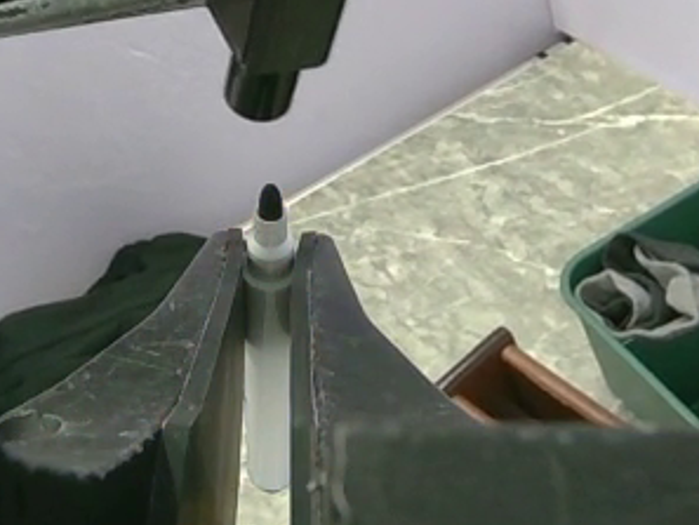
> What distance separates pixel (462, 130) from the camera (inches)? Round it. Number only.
32
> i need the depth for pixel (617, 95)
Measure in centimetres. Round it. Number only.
76
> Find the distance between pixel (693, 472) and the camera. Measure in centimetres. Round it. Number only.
3
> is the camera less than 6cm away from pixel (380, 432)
Yes
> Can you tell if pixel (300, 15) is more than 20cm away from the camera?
No
